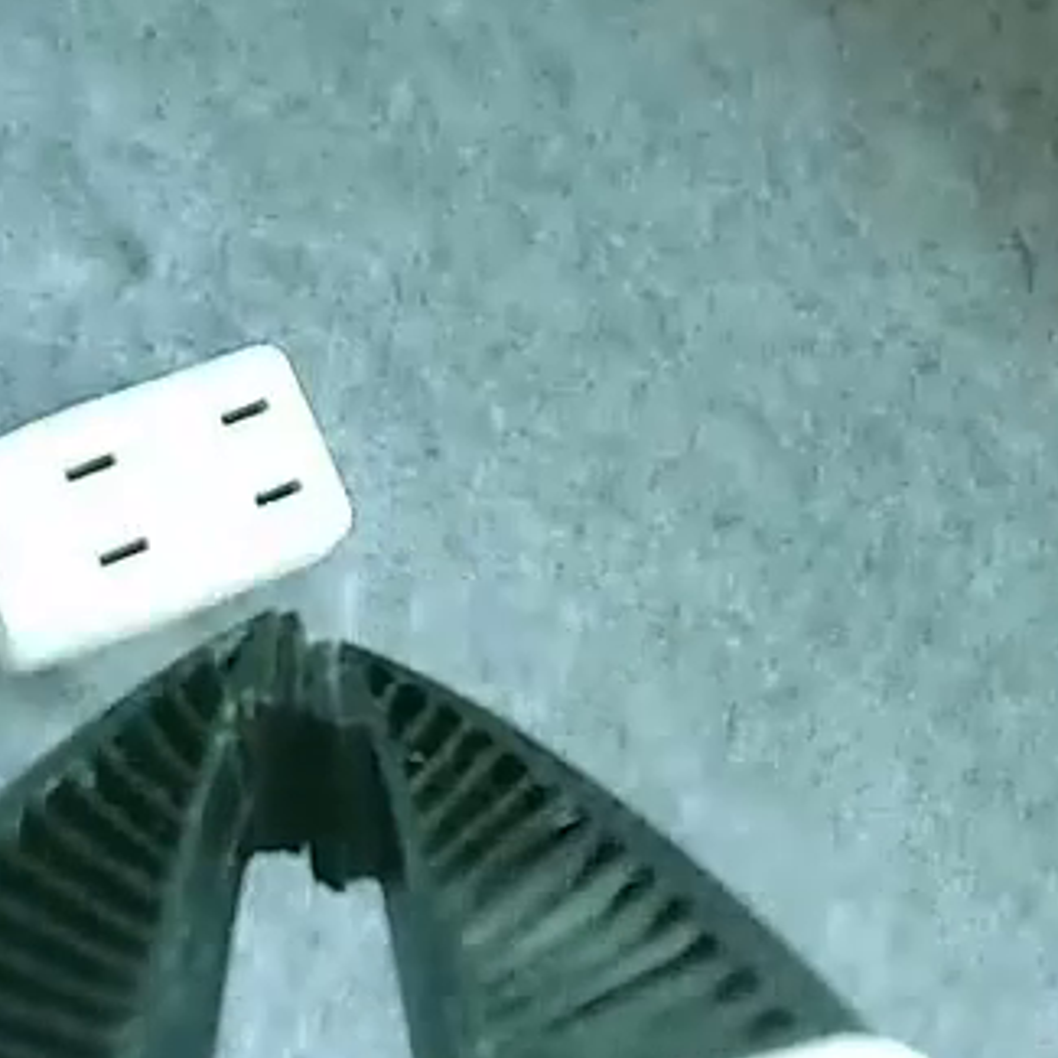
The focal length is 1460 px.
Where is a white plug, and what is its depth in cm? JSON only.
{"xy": [125, 515], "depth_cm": 19.0}
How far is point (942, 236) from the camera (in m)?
0.287
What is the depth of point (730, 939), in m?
0.089
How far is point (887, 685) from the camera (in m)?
0.251
